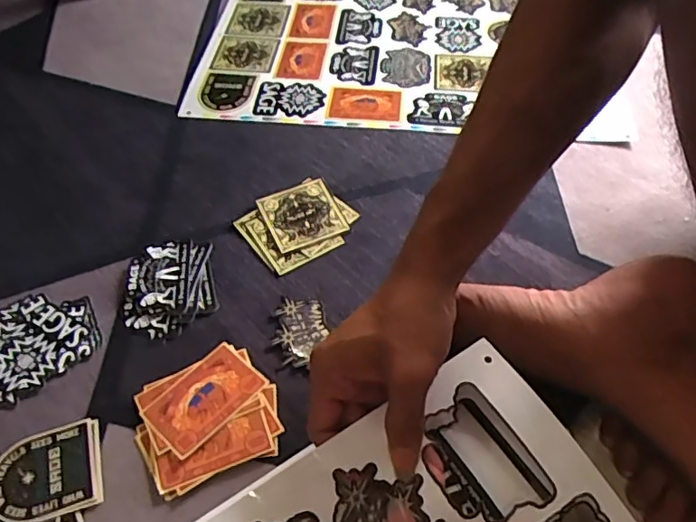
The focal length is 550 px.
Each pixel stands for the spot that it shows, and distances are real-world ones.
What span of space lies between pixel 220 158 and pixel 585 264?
0.360 m

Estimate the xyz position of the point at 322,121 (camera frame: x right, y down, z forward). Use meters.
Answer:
(-0.028, -0.150, 0.586)

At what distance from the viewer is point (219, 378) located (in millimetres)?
413

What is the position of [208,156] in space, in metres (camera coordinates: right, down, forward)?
(-0.142, -0.106, 0.557)

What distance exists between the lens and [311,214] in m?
0.509

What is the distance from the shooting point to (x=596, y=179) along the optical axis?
53.5cm

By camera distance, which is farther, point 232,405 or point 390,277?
point 232,405

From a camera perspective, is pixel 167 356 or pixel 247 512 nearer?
pixel 247 512

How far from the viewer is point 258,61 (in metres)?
0.643

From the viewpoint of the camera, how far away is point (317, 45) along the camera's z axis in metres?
0.671

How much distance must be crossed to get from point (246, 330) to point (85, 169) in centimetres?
25.3

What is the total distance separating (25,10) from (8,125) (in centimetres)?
21.2

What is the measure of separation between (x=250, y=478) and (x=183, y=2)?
0.663m

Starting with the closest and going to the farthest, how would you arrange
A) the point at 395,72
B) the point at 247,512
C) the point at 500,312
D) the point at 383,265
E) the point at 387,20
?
1. the point at 247,512
2. the point at 500,312
3. the point at 383,265
4. the point at 395,72
5. the point at 387,20

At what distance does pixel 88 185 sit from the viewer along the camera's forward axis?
0.528m

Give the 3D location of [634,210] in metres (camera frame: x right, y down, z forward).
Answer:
(0.264, -0.046, 0.506)

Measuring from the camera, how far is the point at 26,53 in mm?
642

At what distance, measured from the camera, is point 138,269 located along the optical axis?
469 millimetres

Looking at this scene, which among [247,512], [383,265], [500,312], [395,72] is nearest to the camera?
[247,512]

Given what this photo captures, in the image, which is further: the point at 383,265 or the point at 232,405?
the point at 383,265

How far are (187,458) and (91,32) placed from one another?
571mm

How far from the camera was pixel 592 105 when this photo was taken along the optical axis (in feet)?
1.152

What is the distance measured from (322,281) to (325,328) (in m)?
0.046
